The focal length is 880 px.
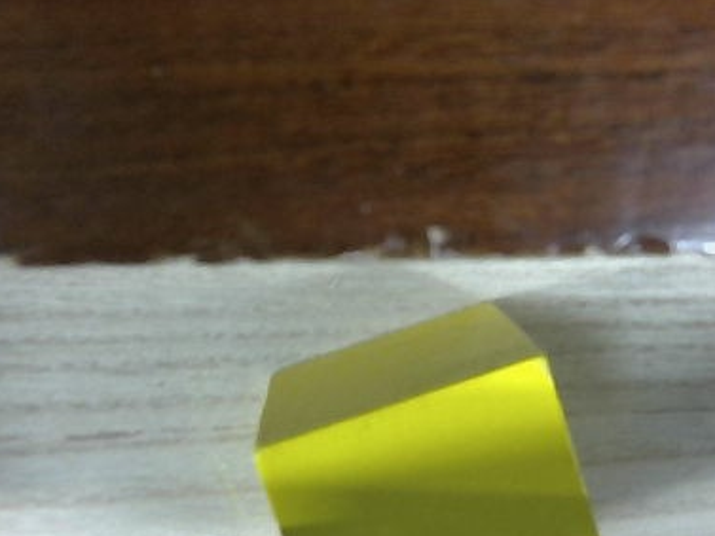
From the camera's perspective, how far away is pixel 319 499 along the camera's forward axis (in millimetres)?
143

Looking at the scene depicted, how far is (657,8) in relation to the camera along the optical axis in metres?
0.095

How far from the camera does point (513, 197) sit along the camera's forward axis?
9.7cm

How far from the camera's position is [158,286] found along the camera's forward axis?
0.184 m

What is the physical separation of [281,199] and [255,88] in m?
0.012

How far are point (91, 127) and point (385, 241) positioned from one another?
3.3cm

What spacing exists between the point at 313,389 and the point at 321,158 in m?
0.078

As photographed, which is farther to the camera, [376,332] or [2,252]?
[376,332]

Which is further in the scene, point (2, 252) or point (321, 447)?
point (321, 447)

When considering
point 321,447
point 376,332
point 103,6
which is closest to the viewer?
point 103,6

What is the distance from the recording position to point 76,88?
0.094 metres

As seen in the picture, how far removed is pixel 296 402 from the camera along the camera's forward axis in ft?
0.527

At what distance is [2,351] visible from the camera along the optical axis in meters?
0.184

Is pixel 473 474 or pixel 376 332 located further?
pixel 376 332

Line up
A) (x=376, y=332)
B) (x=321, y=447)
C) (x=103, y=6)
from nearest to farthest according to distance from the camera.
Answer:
(x=103, y=6) → (x=321, y=447) → (x=376, y=332)

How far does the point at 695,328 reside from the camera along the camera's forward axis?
19.0 centimetres

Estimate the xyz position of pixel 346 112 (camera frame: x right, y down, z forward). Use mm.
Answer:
(-1, -17, 95)

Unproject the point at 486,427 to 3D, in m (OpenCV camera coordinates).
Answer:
(0.021, 0.026, 0.142)

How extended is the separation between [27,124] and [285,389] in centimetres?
8.9

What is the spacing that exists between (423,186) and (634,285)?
4.21 inches

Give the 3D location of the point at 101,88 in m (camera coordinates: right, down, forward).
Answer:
(-0.027, -0.019, 0.094)

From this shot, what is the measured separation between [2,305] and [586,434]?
126 mm

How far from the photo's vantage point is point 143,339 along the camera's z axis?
0.607ft
